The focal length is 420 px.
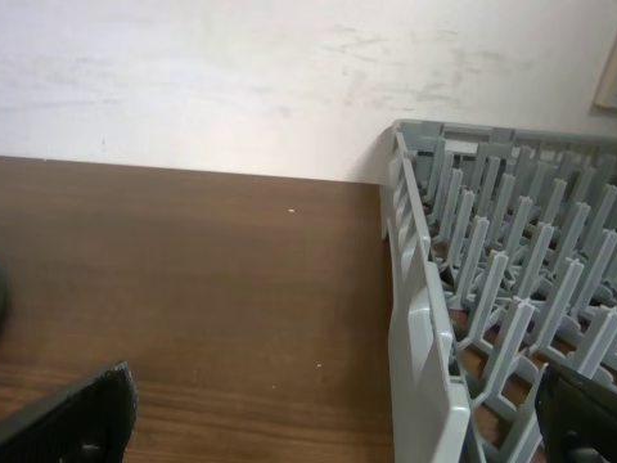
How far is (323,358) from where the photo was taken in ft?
1.080

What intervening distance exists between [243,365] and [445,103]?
0.438 meters

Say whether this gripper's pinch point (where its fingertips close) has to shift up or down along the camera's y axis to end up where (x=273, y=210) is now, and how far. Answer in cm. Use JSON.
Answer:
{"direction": "up", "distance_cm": 6.2}

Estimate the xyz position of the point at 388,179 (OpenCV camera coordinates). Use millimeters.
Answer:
(99, -64, 509)

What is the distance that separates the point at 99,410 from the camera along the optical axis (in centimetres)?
8.3

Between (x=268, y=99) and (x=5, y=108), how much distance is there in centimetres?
37.7

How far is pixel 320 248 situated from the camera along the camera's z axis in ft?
1.534

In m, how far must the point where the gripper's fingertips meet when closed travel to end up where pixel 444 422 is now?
0.109

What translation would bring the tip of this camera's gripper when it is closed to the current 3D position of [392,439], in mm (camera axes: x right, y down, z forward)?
(51, 103, 177)

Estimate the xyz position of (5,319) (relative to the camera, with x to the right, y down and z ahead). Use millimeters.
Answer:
(-249, 73, 354)

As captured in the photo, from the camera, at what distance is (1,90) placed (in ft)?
1.966

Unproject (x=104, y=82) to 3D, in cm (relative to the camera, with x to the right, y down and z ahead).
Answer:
(-27.8, -20.4, 58.2)

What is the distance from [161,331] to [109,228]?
193 mm

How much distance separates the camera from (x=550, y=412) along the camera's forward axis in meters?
0.086

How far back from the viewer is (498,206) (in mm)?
500

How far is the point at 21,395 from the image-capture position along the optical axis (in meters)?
0.292

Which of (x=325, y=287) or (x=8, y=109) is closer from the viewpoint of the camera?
(x=325, y=287)

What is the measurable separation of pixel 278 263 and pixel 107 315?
164mm

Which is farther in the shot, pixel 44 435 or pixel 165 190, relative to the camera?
pixel 165 190

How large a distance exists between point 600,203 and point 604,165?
3.93 inches

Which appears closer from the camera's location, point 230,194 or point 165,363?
point 165,363

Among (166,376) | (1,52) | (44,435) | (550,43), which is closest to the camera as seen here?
(44,435)

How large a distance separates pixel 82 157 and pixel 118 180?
0.096 meters

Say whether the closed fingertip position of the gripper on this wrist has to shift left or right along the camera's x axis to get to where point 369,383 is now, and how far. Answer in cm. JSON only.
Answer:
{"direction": "right", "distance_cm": 4.1}

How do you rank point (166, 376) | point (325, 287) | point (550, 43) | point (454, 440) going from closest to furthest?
point (454, 440), point (166, 376), point (325, 287), point (550, 43)

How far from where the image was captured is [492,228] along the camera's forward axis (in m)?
0.499

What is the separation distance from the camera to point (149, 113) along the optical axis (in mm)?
599
